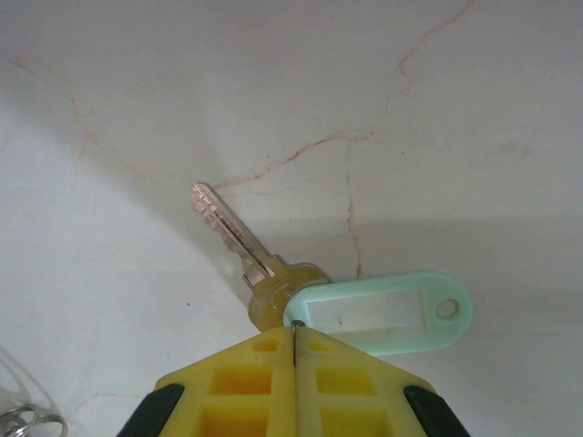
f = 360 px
Someone faces the lens and wants the mint-green tag at x=387, y=310. Starting from the key at x=233, y=238, which way should they reach, their right or left? left
Would a robot that believes the mint-green tag at x=387, y=310 is further left than the key at x=233, y=238 in this view be mistaken? yes
Treating the image as a 2D array with row 0 at the bottom, is the mint-green tag at x=387, y=310 in a higher-numbered row than the key at x=233, y=238? no
